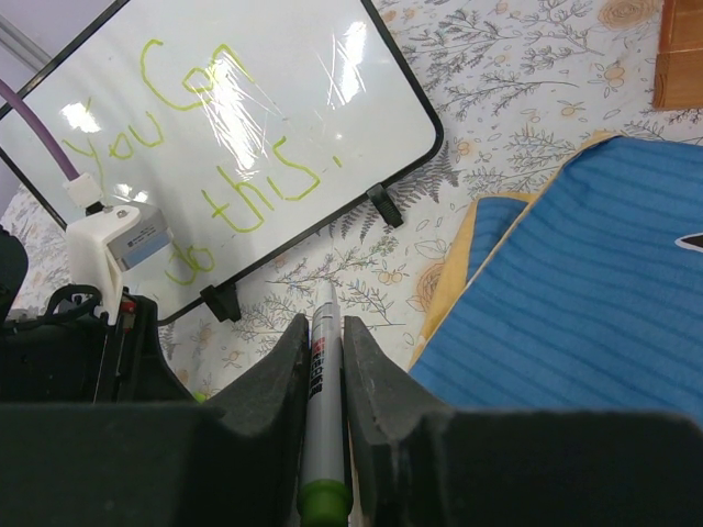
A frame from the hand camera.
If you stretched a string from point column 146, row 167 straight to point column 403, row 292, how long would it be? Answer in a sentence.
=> The direct distance between point column 146, row 167 and point column 403, row 292 works out to 219 millimeters.
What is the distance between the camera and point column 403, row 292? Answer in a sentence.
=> Point column 403, row 292 lies at roughly 345 millimeters from the camera.
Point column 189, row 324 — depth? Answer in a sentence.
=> Point column 189, row 324 is at a depth of 426 millimeters.
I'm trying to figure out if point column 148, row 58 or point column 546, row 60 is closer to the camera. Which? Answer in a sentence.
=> When point column 148, row 58 and point column 546, row 60 are compared by distance to the camera, the closer is point column 148, row 58.
